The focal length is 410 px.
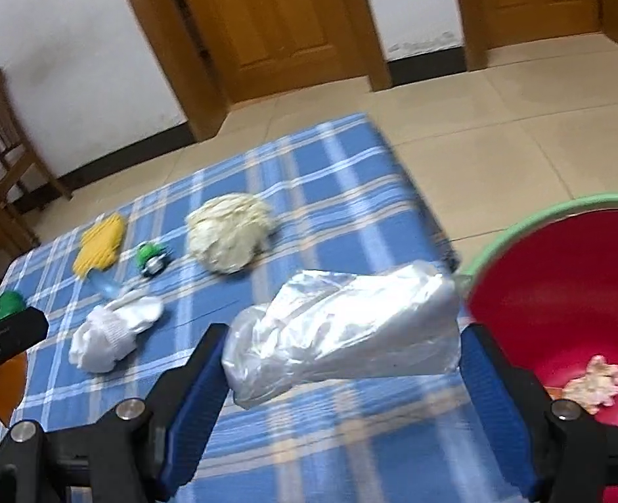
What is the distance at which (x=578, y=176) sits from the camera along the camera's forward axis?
37.16 inches

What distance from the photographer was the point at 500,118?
1247 mm

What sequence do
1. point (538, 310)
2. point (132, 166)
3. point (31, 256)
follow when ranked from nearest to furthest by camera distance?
point (538, 310) < point (31, 256) < point (132, 166)

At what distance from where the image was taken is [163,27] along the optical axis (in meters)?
1.532

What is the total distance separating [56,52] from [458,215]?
1967 mm

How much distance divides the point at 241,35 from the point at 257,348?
6.695 ft

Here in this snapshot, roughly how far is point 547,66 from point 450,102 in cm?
52.8

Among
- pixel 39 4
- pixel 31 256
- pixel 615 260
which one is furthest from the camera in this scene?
pixel 39 4

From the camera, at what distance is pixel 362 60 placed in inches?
68.70

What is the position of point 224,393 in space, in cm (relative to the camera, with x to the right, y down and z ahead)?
(-2.4, 3.9, 10.5)

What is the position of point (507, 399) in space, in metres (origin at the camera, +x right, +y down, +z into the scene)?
(0.042, 0.033, 0.077)

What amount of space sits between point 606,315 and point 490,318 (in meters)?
0.151

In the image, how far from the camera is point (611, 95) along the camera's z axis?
3.696 ft

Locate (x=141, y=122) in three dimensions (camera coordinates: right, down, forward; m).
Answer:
(-0.870, -0.640, 1.868)

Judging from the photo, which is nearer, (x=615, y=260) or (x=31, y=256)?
(x=615, y=260)

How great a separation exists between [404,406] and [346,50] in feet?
6.066

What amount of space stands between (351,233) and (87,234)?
31.5cm

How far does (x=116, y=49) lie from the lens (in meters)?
1.565

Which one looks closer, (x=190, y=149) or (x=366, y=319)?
(x=366, y=319)

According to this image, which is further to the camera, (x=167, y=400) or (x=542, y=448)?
(x=167, y=400)

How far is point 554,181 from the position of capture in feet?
3.177

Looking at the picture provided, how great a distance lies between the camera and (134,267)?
1.202 feet

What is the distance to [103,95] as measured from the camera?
174.3cm
